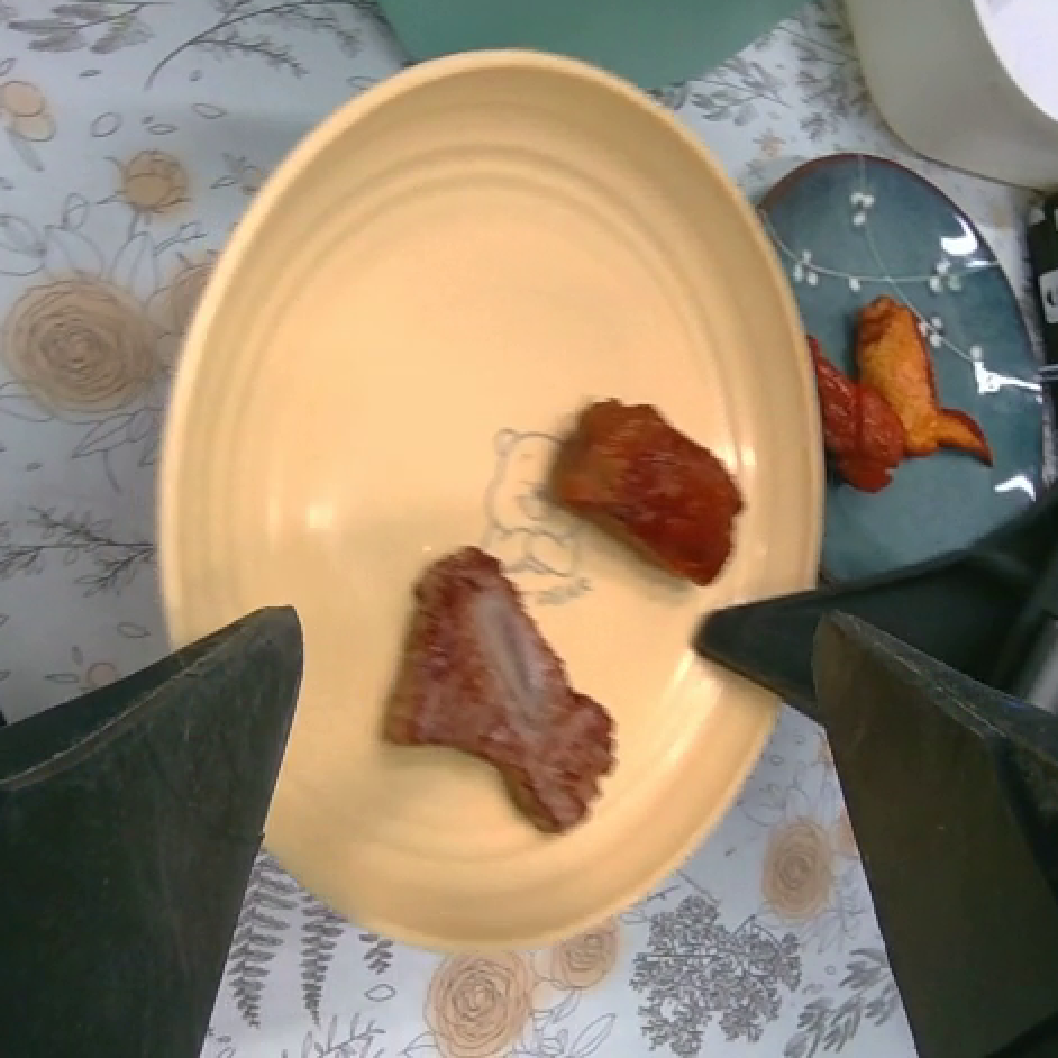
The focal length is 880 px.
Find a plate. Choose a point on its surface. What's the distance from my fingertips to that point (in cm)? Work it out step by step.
Where the fingertips would meet: pixel (558, 633), depth ≈ 14.9 cm
Plate: pixel (502, 248), depth ≈ 21.5 cm
Forward = object depth - fingertip depth = 21.5 - 14.9 = 6.6 cm
Right of the fingertips ≈ -1.4 cm
Down from the fingertips ≈ -8.6 cm
Total distance = √(forward² + right² + down²) = √(6.6² + (-1.4)² + (-8.6)²) = 10.9 cm
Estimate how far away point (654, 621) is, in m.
0.259
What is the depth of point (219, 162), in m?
0.273
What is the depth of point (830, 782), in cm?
38.1
